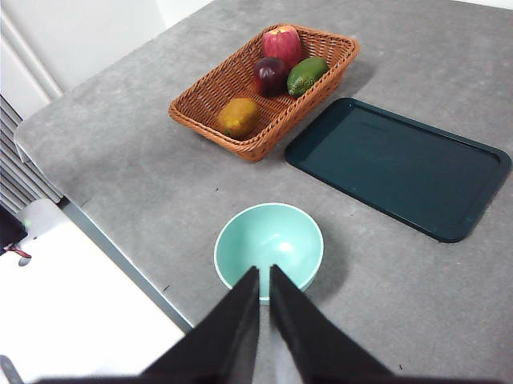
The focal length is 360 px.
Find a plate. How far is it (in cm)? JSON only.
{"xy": [397, 164], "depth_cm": 49.2}
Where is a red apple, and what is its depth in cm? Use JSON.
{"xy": [280, 42], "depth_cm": 61.1}
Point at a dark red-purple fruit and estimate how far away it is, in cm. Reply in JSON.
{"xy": [272, 74], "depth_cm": 58.1}
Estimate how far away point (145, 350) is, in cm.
40.0
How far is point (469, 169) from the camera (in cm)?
46.6
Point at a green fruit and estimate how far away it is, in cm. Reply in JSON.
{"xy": [304, 74], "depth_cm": 56.8}
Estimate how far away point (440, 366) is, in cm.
33.9
